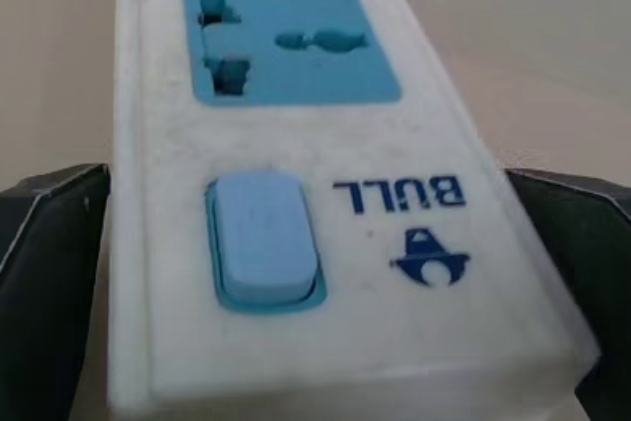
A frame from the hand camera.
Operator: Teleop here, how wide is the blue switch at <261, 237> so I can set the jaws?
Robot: About 12 millimeters, judging by the image.
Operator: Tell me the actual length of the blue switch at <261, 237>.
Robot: 18 millimeters.
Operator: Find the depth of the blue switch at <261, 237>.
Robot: Its depth is about 75 millimeters.
